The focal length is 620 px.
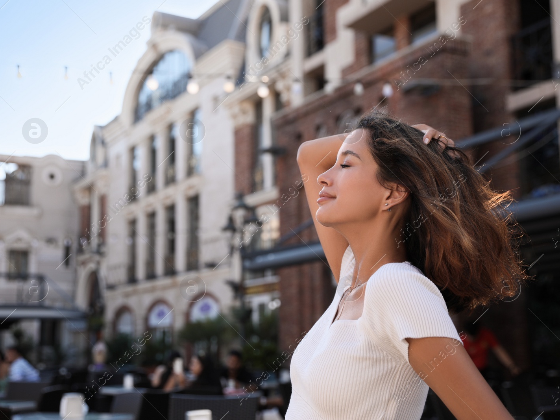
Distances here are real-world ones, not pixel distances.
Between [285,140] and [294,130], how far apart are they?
0.33 metres

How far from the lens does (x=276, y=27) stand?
56.1 ft

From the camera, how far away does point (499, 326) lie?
949cm

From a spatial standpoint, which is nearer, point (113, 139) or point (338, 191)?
point (338, 191)

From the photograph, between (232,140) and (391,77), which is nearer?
(391,77)

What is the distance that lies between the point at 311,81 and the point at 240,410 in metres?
11.5

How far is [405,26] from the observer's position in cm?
1172

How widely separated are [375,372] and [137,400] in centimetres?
486

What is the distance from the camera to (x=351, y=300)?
1.35 metres

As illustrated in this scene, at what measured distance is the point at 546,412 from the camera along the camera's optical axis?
342 cm

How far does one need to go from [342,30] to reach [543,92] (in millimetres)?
4925

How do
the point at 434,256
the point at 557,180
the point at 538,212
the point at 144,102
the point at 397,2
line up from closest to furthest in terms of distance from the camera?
1. the point at 434,256
2. the point at 538,212
3. the point at 557,180
4. the point at 397,2
5. the point at 144,102

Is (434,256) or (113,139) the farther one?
(113,139)

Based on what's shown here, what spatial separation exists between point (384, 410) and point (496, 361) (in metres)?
9.16

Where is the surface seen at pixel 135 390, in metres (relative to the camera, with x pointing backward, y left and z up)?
(-7.97, 1.86, -2.31)

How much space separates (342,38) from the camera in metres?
13.0

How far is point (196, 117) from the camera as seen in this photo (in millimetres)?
21821

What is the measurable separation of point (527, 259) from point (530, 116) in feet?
7.66

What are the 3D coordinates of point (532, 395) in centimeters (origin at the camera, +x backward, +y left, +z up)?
(-579, -233, -171)

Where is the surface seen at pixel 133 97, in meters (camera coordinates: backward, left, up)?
(-26.28, 6.21, 4.76)

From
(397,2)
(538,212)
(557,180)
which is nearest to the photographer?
(538,212)

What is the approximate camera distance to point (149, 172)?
81.3 feet

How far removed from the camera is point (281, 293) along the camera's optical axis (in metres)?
12.9
